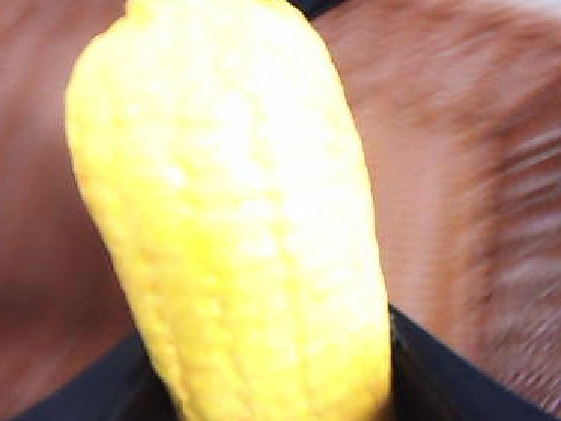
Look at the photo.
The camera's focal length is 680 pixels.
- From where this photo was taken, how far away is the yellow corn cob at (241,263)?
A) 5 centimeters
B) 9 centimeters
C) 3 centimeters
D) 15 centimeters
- B
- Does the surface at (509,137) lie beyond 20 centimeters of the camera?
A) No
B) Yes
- B
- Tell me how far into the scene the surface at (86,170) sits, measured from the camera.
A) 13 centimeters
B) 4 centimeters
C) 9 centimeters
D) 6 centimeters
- C
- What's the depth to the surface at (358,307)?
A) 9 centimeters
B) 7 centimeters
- A
